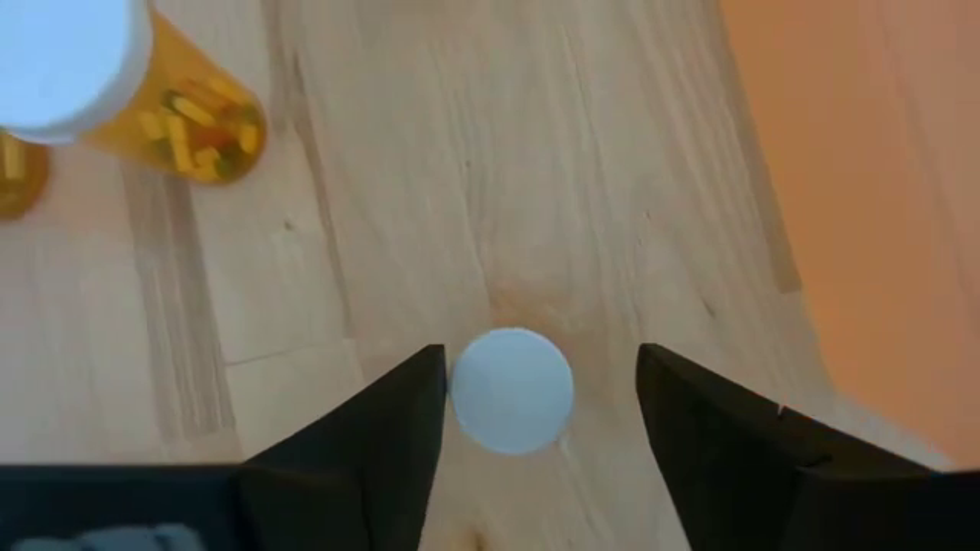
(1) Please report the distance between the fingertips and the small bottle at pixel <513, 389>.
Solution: Close to 0.8 cm.
